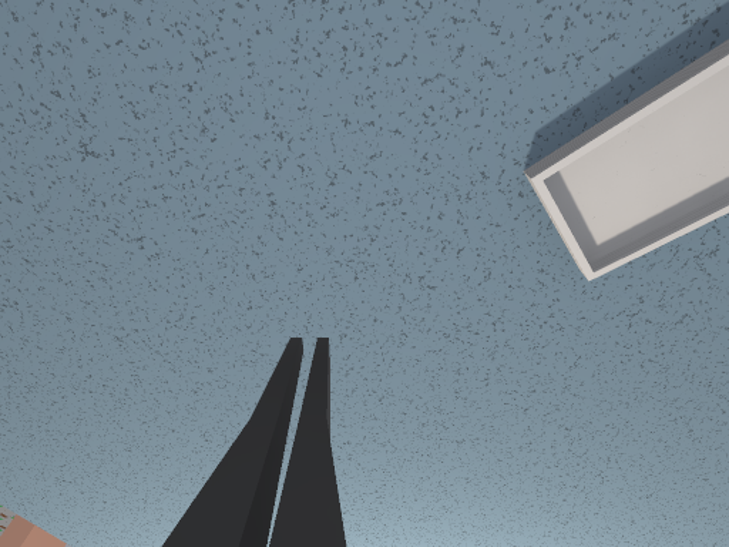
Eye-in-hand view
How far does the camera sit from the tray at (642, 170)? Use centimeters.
17.5 cm
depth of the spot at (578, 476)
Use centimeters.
33.4 cm
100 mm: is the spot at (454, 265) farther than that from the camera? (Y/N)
Y
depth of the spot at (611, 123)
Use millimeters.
160 mm
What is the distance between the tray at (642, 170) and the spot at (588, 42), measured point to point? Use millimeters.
66 mm
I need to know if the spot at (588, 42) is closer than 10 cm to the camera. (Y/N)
N
